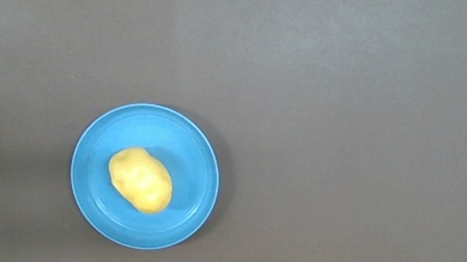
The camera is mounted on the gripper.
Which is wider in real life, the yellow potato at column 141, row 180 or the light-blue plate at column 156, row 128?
the light-blue plate

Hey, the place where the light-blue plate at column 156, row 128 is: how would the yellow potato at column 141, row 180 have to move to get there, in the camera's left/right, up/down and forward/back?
1.2 centimetres to the right, then 6.8 centimetres up, then 4.1 centimetres forward

